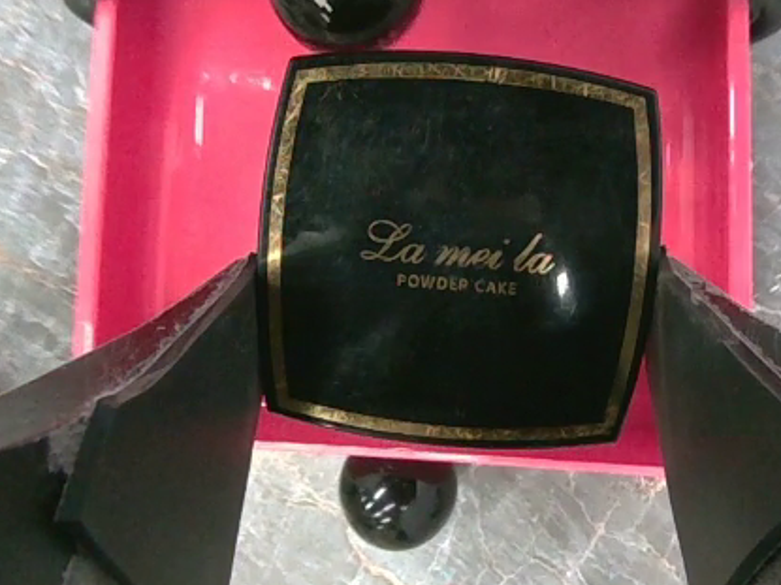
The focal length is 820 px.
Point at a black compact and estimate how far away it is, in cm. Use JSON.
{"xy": [462, 222], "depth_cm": 12.9}
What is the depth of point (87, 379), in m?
0.089
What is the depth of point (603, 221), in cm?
13.0
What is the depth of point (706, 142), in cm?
21.1
